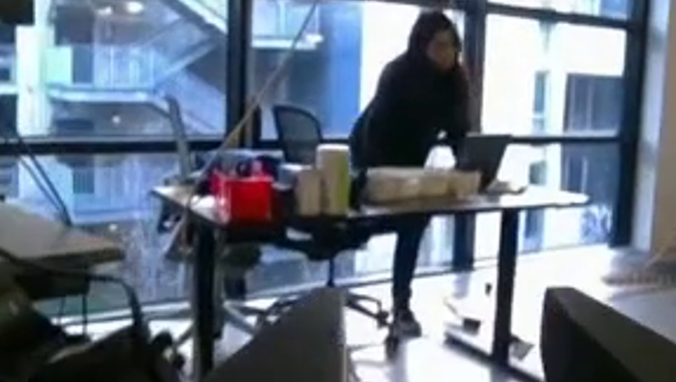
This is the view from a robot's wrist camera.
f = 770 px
Of the point at column 606, row 185 and the point at column 366, row 274, the lower depth value goes to the point at column 366, row 274.
distance from the point at column 166, row 255 to the point at column 257, row 5 is roughly 4.1 ft
Seen from the camera, the point at column 286, row 62 lies at a depth of 11.9 ft.
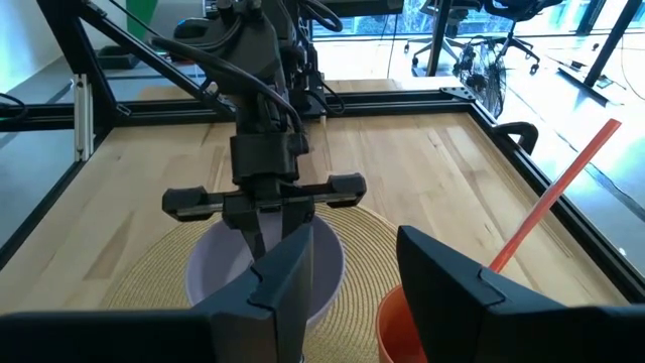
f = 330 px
Of the point at column 466, row 246 and the point at column 13, row 85, the lower depth value goes to the point at column 466, row 246.
distance from the point at column 371, row 36 to the point at column 497, row 87 is roughly 4.8 ft
Seen from the camera, the point at column 605, row 104 lies at a depth of 7.9 ft.
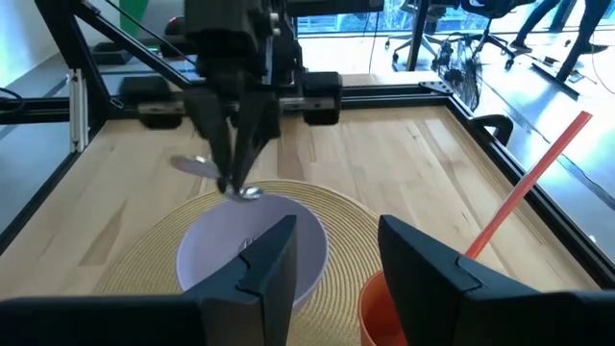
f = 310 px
Of the point at column 82, row 82 and the point at column 251, row 139, the lower depth value goes to the point at column 251, row 139.
distance from the point at column 82, row 82 to the point at column 400, row 196 is roughly 1.9 ft
Seen from the camera, the point at column 100, row 61 lies at a depth of 1.9 ft.
